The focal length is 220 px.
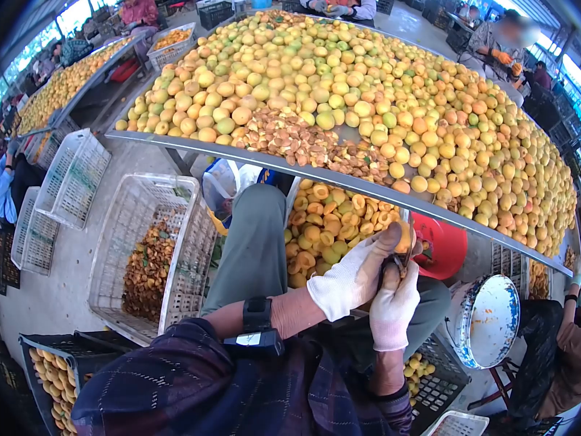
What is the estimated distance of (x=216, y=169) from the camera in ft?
2.513

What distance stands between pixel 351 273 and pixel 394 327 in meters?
0.100

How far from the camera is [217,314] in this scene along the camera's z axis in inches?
10.42

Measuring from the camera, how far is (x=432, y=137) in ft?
1.598

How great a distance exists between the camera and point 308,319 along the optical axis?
26.1 centimetres

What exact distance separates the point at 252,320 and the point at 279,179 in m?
0.641

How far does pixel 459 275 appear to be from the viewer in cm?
79.7

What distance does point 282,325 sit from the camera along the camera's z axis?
258 mm

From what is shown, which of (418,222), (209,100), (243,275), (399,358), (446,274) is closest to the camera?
(399,358)

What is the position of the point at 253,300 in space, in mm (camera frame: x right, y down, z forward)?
(-49, 108, 275)

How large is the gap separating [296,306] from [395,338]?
0.464 feet

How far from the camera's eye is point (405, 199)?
0.424 meters

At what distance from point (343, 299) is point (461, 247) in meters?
0.844

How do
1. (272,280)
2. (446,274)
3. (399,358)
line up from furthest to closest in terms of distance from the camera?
(446,274), (272,280), (399,358)

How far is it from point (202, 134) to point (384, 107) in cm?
47.8

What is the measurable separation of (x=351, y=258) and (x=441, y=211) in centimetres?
31.3

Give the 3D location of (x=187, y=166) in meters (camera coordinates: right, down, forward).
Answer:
(-0.425, -0.210, 0.829)

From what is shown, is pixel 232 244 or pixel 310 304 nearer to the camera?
pixel 310 304

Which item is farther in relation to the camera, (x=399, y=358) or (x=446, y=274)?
(x=446, y=274)

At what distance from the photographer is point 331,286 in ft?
0.834

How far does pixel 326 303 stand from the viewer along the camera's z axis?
0.823ft

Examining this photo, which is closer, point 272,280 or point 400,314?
point 400,314

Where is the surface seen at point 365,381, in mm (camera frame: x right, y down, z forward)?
(119, 266, 276)
